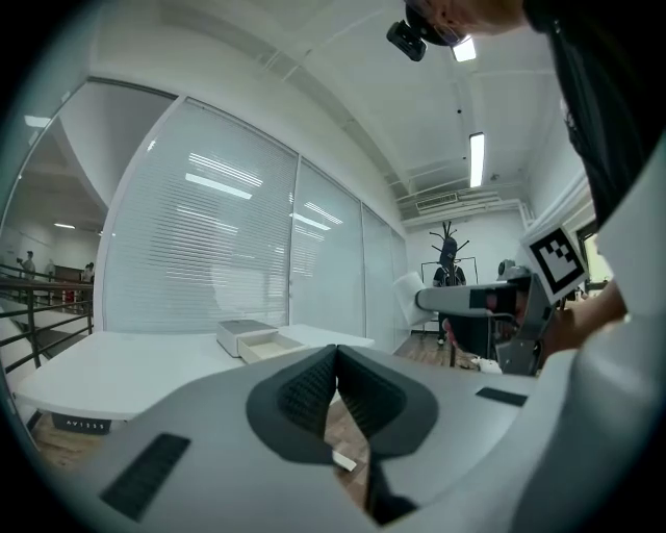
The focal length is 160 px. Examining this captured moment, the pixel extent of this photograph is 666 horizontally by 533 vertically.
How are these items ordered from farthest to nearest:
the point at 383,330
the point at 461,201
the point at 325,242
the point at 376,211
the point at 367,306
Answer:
the point at 461,201
the point at 376,211
the point at 383,330
the point at 367,306
the point at 325,242

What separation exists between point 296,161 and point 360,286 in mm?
1494

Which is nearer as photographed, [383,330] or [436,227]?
[383,330]

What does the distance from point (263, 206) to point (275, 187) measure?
0.681 feet

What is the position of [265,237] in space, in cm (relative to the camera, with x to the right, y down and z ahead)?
(-45.8, -19.6, 101.1)

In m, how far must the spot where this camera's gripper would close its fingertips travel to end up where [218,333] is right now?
0.74

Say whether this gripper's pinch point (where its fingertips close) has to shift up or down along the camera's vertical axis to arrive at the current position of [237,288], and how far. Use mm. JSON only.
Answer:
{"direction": "down", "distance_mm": 78}

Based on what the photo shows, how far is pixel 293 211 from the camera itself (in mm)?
1208

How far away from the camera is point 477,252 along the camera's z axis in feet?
8.89

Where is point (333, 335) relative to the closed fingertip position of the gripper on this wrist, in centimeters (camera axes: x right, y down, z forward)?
(-0.6, 33.5, 72.7)

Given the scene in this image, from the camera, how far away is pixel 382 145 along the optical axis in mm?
2108

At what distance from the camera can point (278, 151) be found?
1139mm

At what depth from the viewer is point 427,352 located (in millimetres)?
2254

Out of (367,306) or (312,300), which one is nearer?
(312,300)

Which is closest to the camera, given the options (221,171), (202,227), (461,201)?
(202,227)

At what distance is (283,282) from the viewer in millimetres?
1079

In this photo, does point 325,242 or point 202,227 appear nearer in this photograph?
point 202,227

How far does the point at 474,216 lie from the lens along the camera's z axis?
9.407 feet

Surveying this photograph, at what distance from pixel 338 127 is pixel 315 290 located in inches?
96.15

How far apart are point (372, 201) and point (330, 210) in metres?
1.16

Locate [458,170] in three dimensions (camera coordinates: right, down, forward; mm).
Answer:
(2644, -2041, 2481)

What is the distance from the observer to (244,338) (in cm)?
49.0

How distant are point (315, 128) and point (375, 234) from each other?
166.5 centimetres

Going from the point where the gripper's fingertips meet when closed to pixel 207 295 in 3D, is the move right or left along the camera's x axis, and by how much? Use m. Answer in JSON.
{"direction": "left", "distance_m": 0.678}

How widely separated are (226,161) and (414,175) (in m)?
3.44

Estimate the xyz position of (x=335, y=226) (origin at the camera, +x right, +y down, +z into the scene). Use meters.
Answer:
(0.025, -0.420, 1.606)

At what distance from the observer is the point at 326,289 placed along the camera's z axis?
1.39 meters
